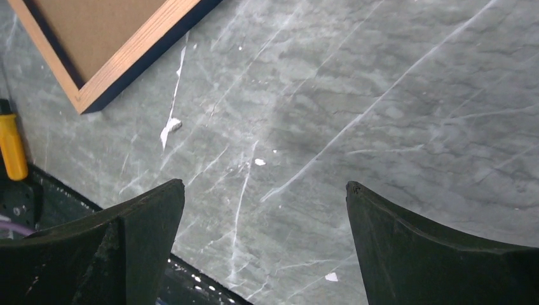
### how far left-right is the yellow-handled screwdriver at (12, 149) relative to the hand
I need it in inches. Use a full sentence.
Taken left-right from the claw, the yellow-handled screwdriver at (12, 149) is located 10.8 inches to the left.

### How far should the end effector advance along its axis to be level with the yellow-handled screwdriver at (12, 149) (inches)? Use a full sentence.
The gripper's remaining advance to be level with the yellow-handled screwdriver at (12, 149) is 4.2 inches.

